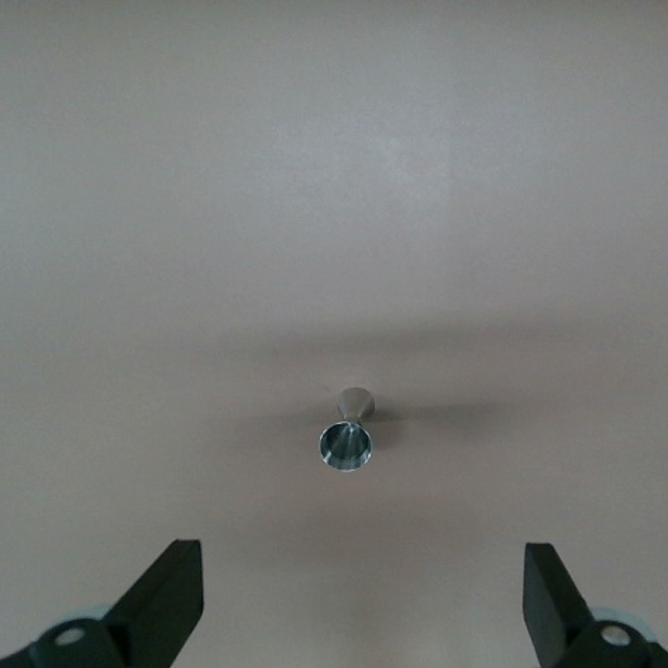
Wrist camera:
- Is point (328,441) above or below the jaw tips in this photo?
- above
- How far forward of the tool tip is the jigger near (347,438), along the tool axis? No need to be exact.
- 33 cm
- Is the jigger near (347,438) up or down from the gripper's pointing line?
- down
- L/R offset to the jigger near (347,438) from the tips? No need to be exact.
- 4 cm left
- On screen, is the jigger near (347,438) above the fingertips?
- yes
